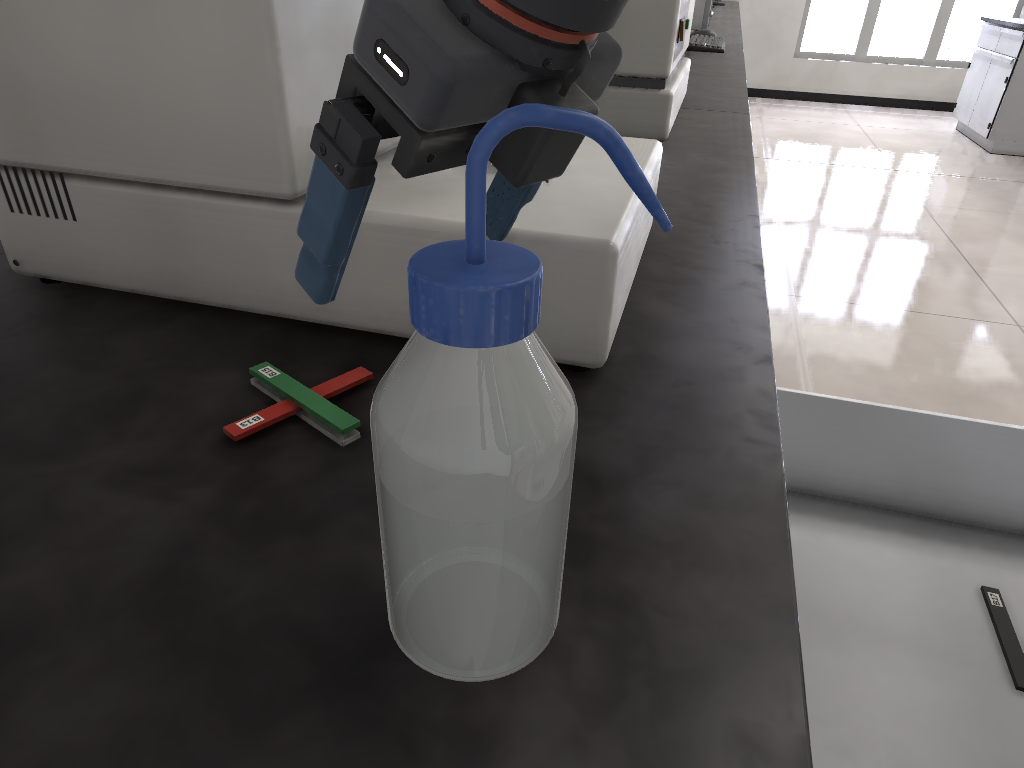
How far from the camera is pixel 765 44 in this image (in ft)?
22.302

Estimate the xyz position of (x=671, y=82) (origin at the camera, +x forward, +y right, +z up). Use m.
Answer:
(1.125, 0.262, 0.496)

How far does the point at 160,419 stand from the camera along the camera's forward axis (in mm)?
417

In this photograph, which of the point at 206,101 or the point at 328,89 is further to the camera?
the point at 328,89

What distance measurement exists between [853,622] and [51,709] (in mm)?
532

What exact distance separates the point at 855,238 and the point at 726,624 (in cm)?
353.8

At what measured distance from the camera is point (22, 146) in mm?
500

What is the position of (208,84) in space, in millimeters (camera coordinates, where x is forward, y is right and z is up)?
(435, -193, 191)

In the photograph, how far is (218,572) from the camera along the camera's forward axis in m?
0.315

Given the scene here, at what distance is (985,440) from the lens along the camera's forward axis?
59.8cm

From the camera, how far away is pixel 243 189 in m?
0.468

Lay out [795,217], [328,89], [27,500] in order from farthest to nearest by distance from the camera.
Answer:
[795,217]
[328,89]
[27,500]

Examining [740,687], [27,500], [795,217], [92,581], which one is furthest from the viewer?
[795,217]

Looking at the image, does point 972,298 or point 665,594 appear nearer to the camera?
point 665,594

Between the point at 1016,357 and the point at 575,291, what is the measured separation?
2.543 m

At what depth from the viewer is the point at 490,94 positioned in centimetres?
24.9

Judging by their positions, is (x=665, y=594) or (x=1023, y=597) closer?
(x=665, y=594)

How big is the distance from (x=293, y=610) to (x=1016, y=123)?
6.300m

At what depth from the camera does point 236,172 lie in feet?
1.515

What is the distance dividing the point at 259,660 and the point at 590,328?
10.78 inches

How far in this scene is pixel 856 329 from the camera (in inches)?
97.97

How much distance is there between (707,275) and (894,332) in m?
2.196

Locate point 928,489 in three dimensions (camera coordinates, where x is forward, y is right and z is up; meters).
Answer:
(0.636, 0.387, -0.098)
